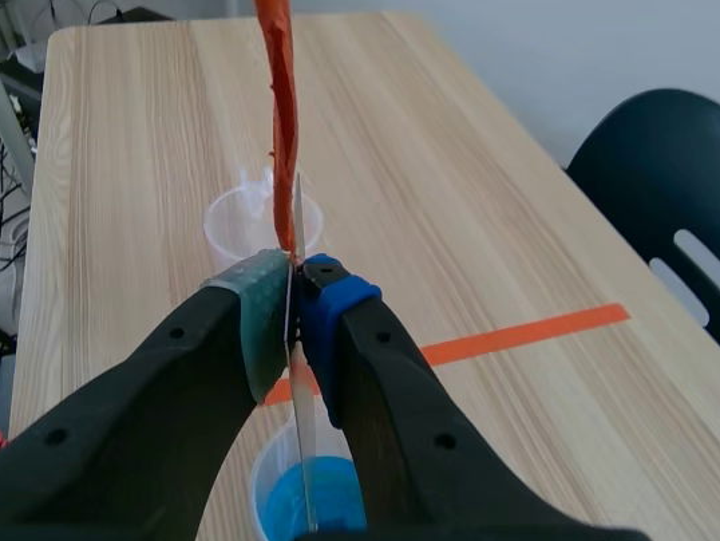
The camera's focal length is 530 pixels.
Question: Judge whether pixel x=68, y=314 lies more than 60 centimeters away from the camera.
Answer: No

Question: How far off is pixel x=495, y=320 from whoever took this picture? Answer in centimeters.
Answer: 48.7 centimeters

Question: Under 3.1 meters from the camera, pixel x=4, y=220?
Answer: Yes

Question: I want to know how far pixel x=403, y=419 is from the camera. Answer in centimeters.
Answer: 7.0 centimeters

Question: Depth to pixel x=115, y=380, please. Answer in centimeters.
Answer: 7.4 centimeters

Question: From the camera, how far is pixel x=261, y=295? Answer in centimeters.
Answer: 10.9 centimeters

